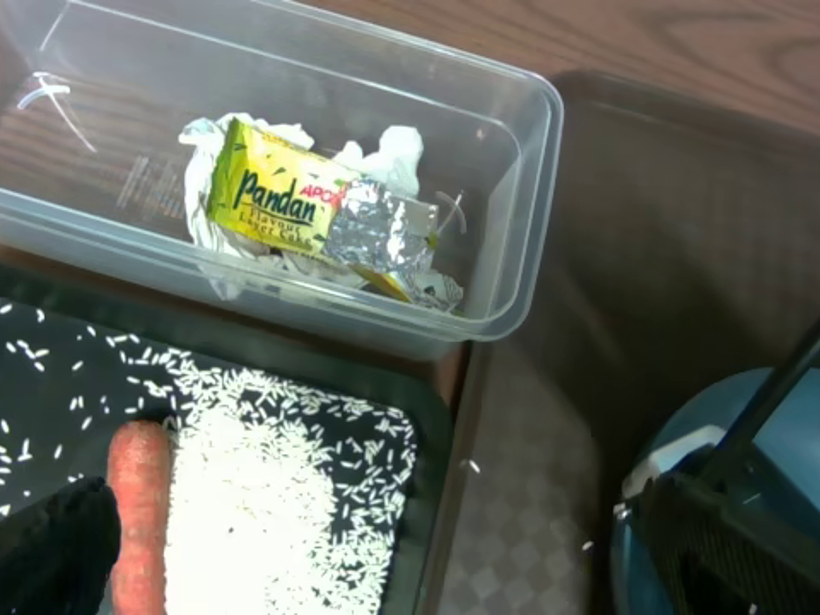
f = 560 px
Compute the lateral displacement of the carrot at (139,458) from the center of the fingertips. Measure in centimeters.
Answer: left 10.8
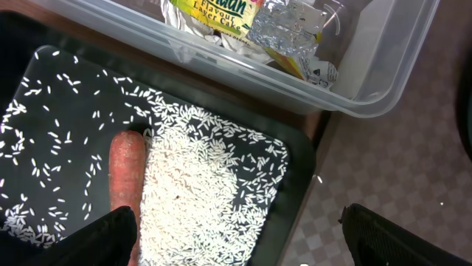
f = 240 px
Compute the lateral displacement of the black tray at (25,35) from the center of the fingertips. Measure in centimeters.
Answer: left 18.3
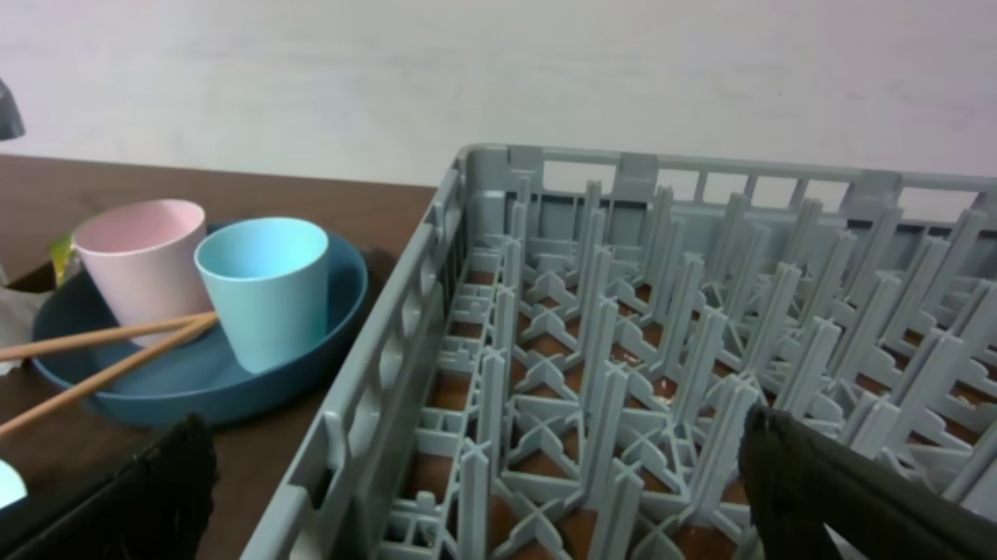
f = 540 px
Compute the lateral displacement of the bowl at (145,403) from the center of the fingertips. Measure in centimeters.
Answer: left 16.4
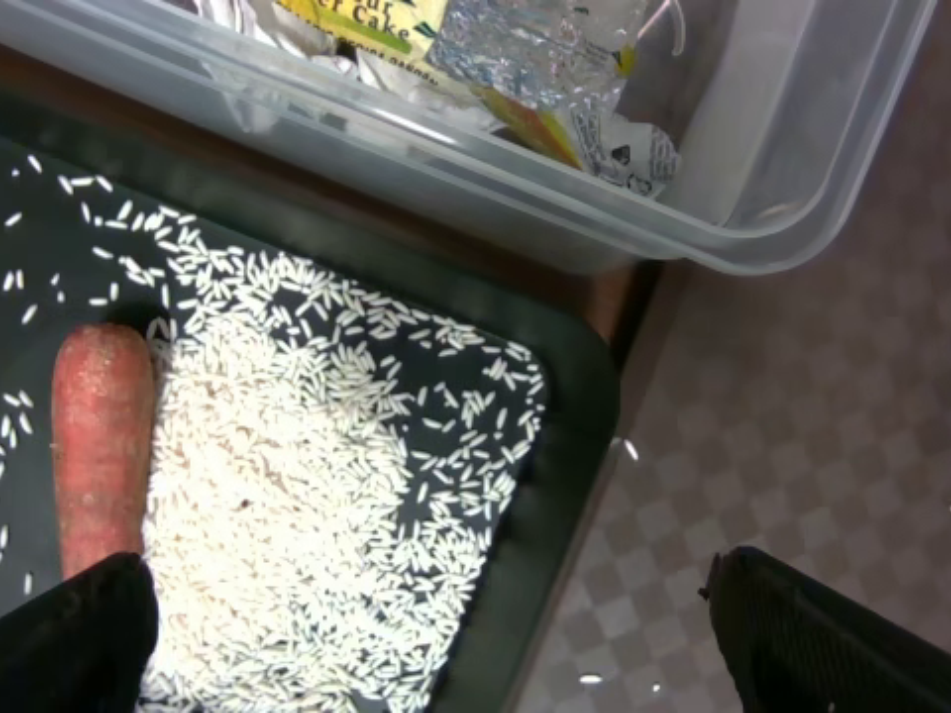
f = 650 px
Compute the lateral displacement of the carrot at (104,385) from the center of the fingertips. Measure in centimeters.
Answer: left 9.1
